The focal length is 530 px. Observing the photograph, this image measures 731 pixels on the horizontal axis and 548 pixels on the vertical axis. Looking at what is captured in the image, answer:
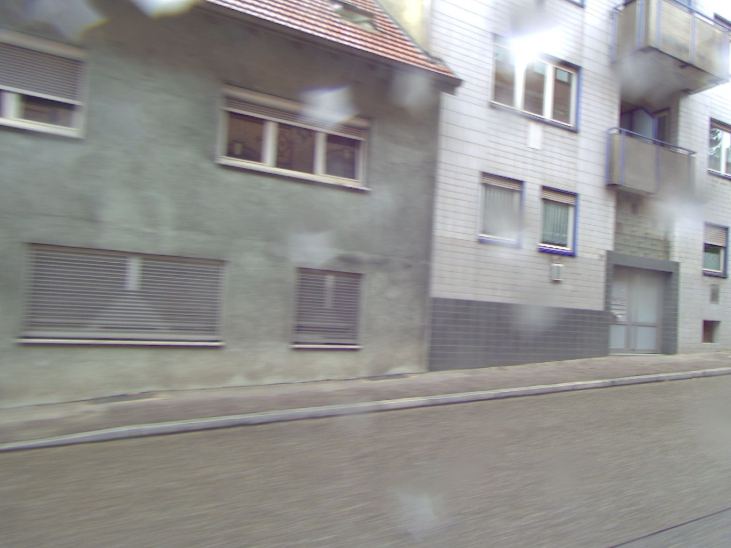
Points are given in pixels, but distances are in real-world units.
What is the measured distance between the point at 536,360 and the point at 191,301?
21.9 feet

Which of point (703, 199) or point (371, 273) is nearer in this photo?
point (371, 273)

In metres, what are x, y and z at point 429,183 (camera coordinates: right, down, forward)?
(1.20, -1.62, 9.75)

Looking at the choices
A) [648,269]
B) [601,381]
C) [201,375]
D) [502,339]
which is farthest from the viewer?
[648,269]

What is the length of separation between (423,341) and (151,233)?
189 inches

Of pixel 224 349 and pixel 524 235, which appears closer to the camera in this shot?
pixel 224 349

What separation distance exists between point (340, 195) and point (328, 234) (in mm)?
679

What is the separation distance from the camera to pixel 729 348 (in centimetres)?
1316

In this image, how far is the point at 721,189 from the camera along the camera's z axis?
1357 centimetres

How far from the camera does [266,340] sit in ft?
27.8

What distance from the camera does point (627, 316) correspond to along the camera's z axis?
1236 cm

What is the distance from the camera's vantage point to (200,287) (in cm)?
828

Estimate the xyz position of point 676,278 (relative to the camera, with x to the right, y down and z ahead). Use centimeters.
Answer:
(791, 11, 1275)

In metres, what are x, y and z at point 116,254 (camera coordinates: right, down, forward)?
(-3.43, -0.26, 7.72)

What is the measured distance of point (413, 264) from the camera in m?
9.54

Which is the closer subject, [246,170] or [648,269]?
[246,170]

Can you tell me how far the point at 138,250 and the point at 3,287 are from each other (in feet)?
5.27

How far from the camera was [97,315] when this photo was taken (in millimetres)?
7735

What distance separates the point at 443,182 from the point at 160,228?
495 cm

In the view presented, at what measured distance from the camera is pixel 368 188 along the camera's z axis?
363 inches

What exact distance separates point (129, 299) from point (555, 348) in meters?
8.14

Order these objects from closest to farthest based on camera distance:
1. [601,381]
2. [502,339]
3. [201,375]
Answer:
[201,375], [601,381], [502,339]

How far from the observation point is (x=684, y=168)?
12588 mm
